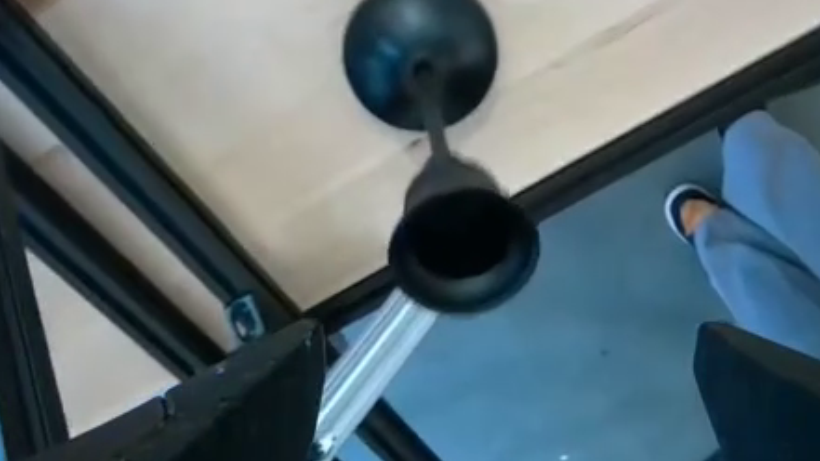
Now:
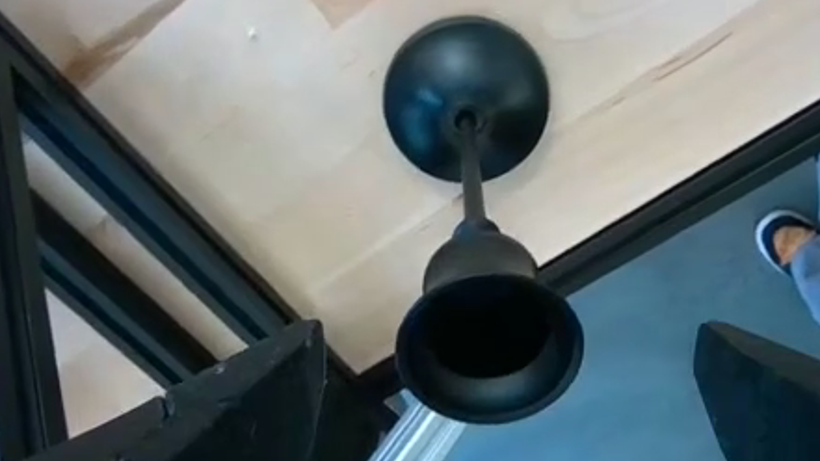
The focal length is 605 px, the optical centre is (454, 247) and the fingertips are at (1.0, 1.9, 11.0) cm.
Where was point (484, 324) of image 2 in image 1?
[458, 232]
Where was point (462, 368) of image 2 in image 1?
[438, 270]
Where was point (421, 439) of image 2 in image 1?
[368, 364]
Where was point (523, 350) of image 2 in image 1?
[489, 256]
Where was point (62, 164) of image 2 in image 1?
[13, 88]
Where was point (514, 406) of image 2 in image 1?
[479, 299]
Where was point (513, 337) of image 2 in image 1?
[479, 246]
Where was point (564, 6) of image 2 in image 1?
out of view
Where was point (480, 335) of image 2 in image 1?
[455, 241]
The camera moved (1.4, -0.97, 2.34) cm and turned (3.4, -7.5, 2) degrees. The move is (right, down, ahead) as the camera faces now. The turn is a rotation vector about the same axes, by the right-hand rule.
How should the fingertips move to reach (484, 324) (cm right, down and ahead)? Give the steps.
In image 1: (458, 232)
Lens distortion: small
With the camera's turn undone = (458, 232) rotated by (-3.4, 7.5, -2) degrees = (538, 266)
Parallax in y = 266 - 324 = -58 px
Pixels from centre = 266 - 247 = 19 px
Depth = (focal length × move down - pixels from centre × move ahead) / parallax = (605 × (-0.97) - 19 × 2.34) / (-58) = (-586.85 - 44.46) / (-58) = -631.31 / (-58) = 10.9 cm
Right of the camera = (x - centre x) × depth / focal length = (484 - 454) × 10.9 / 605 = 0.5 cm
Down from the camera = (y - centre y) × depth / focal length = (324 - 247) × 10.9 / 605 = 1.4 cm
From the fingertips = (right, down, depth) - fingertips = (0.5, 1.4, 10.9) - (1.0, 1.9, 11.0) = (-0.5, -0.5, -0.1) cm
Between the fingers? yes
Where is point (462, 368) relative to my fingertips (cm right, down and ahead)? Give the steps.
In image 1: (438, 270)
Lens distortion: small
With the camera's turn undone = (438, 270) rotated by (-3.4, 7.5, -2) degrees = (519, 305)
Parallax in y = 305 - 368 = -63 px
Pixels from centre = 305 - 247 = 58 px
Depth = (focal length × move down - pixels from centre × move ahead) / parallax = (605 × (-0.97) - 58 × 2.34) / (-63) = (-586.85 - 135.72) / (-63) = -722.57 / (-63) = 11.5 cm
Right of the camera = (x - centre x) × depth / focal length = (462 - 454) × 11.5 / 605 = 0.2 cm
Down from the camera = (y - centre y) × depth / focal length = (368 - 247) × 11.5 / 605 = 2.3 cm
From the fingertips = (right, down, depth) - fingertips = (0.2, 2.3, 11.5) - (1.0, 1.9, 11.0) = (-0.8, 0.4, 0.5) cm
Between the fingers? yes
